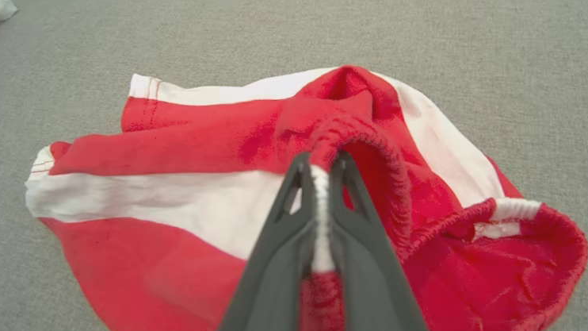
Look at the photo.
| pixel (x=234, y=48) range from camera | 32.7 cm |
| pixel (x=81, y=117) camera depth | 32.0 cm |
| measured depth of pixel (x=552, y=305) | 16.6 cm |
